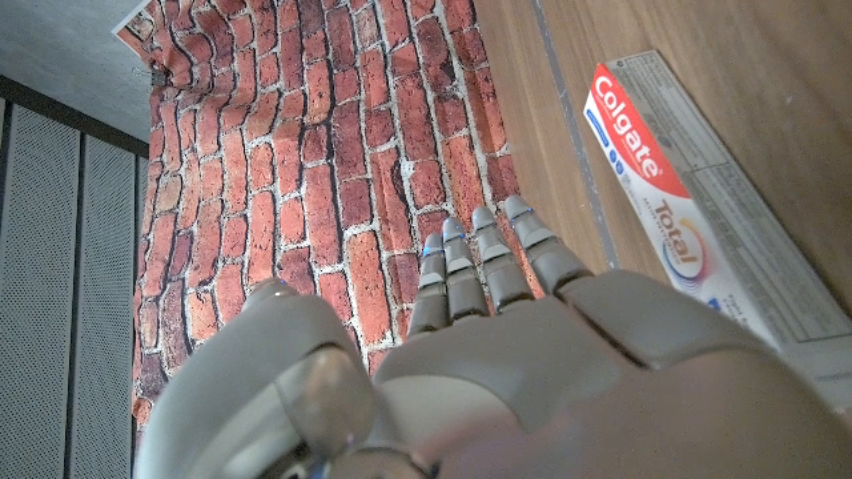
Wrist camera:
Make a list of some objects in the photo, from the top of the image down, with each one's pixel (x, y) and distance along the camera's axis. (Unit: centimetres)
- red brick-patterned cloth: [314, 145], 60.5 cm
- red Colgate toothpaste box: [716, 241], 11.3 cm

